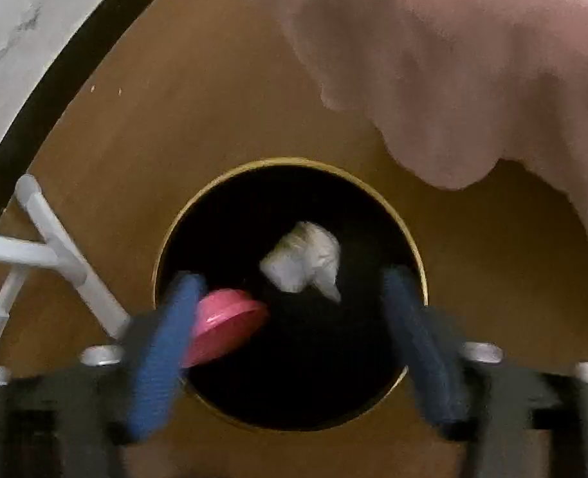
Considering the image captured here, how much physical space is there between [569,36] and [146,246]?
27.40 inches

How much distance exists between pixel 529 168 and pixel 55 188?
883 mm

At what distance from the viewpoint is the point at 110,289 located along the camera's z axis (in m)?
0.70

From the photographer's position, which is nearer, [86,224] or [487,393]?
[487,393]

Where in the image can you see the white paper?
(301, 258)

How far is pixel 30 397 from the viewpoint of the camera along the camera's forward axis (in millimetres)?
67

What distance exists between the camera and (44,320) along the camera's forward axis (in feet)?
2.37

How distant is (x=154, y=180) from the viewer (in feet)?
2.31

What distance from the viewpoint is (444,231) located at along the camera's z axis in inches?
22.57

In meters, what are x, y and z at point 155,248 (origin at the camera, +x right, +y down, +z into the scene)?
(-0.250, 0.021, 0.685)

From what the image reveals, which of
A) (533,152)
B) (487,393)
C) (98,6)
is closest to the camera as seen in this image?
(487,393)

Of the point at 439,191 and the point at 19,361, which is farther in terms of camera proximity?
the point at 19,361

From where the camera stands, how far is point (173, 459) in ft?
2.08

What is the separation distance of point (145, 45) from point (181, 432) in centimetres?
80.2

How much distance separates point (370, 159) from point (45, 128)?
748 mm

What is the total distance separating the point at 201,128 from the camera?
27.27 inches

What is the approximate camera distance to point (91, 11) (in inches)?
26.78

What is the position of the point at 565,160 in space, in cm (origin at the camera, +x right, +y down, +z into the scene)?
(17.8, -4.5, 20.9)
